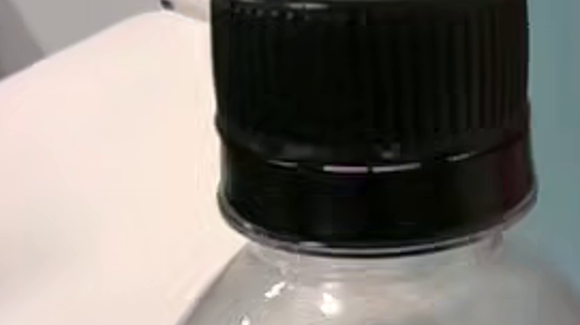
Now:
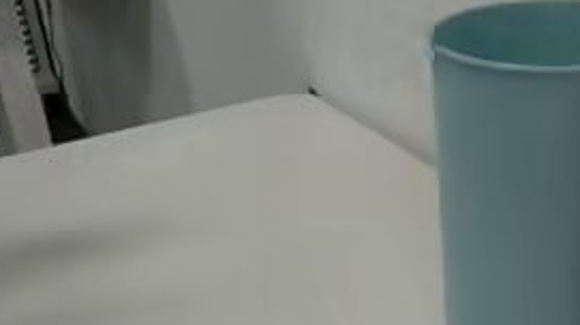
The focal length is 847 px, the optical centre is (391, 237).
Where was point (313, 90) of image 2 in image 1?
[165, 1]
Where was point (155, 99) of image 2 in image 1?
[1, 48]
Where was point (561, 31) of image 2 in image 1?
out of view
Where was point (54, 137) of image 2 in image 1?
out of view
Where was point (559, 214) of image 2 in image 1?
out of view
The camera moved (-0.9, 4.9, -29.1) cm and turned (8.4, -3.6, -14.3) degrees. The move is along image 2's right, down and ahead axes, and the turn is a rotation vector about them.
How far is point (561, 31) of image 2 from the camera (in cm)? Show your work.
In image 1: out of view, so can't triangulate
Estimated depth ≈ 58.5 cm
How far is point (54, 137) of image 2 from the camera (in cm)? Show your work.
In image 1: out of view, so can't triangulate
Estimated depth ≈ 318.7 cm
